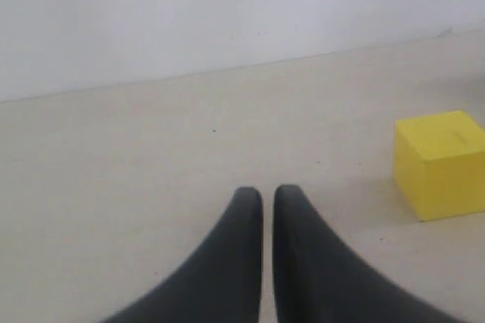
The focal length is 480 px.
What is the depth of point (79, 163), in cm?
50.9
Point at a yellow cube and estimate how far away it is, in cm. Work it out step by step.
Location: (445, 157)
Edges: (439, 113), (456, 215)
Size in pixels = sqrt((456 - 439)^2 + (215 - 113)^2) = 103 px
True size: about 8.4 cm
Depth = focal length * true size / size in pixels = 480 * 8.4 / 103 = 39.1 cm
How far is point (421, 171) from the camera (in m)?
0.371
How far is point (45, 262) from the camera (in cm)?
38.9
